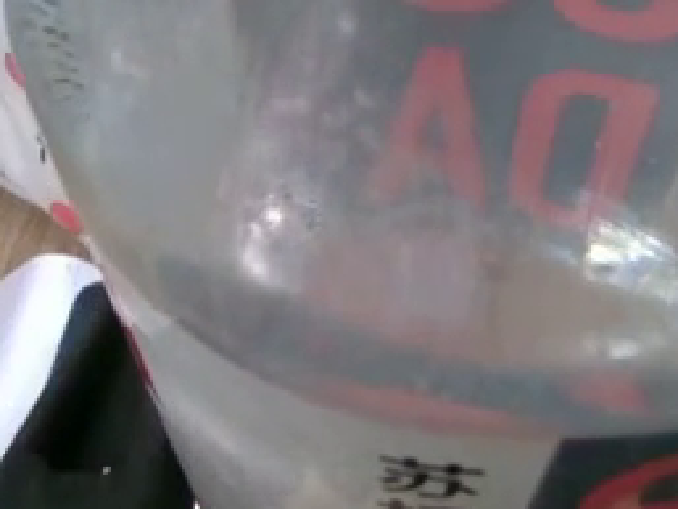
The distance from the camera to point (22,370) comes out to 219 millimetres.
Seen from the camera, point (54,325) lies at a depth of 228 millimetres.
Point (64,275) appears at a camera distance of 235 millimetres.
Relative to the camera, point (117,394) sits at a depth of 90 millimetres.
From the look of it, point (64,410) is 87 millimetres from the camera.
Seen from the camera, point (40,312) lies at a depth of 228 millimetres.
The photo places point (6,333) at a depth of 227 millimetres.
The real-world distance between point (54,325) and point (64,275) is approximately 15 millimetres.
